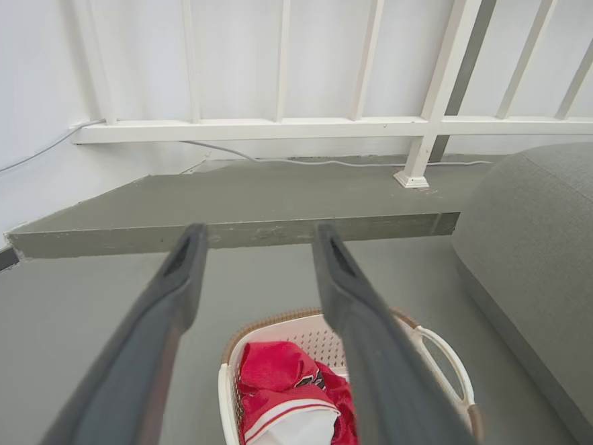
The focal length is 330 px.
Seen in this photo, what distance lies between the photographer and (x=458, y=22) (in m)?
0.732

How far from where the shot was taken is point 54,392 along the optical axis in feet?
1.508

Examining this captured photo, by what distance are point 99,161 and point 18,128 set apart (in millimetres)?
194

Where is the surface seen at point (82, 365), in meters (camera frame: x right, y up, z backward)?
(-0.358, -0.242, -0.501)

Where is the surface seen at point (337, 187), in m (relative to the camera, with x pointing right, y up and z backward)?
(0.108, 0.095, -0.911)

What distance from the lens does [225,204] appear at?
798mm

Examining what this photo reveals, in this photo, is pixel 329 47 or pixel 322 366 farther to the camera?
pixel 329 47

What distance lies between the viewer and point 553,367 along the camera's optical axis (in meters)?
0.490

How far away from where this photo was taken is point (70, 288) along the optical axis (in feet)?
2.032

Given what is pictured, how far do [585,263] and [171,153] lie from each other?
892 mm

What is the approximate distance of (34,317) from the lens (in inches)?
21.83

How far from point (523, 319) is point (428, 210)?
36.3 centimetres

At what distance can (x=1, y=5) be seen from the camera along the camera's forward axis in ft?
1.497

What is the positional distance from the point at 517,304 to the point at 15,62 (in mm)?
946

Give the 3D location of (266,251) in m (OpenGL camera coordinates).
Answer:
(-0.073, -0.069, -0.776)

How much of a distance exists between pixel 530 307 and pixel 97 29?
35.07 inches

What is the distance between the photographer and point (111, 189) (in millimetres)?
796

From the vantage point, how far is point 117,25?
0.642 meters

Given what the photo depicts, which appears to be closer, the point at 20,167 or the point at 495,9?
the point at 20,167

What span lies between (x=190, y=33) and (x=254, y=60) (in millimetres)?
296

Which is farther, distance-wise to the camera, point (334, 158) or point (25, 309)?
point (334, 158)
